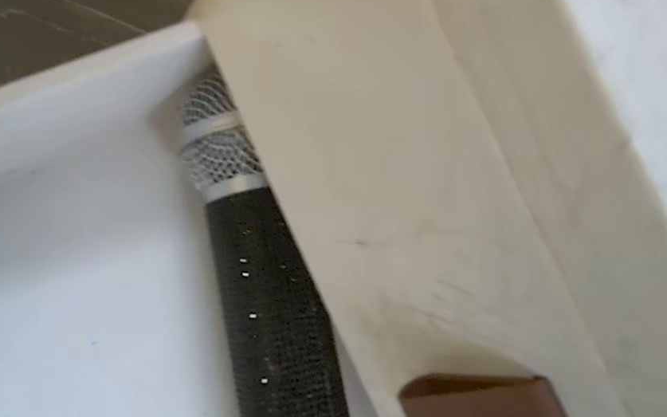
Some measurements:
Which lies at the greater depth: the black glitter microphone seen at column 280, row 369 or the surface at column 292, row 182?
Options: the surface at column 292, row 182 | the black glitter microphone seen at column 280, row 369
the black glitter microphone seen at column 280, row 369
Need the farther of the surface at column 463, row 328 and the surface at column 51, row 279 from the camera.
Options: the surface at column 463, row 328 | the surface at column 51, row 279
the surface at column 51, row 279
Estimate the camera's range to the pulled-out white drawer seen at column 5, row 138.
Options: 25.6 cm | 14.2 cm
14.2 cm
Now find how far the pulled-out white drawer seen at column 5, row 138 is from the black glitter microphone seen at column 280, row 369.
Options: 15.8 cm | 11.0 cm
11.0 cm
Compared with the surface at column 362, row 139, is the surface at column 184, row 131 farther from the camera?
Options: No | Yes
Yes
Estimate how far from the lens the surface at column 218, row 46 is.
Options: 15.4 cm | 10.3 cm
15.4 cm
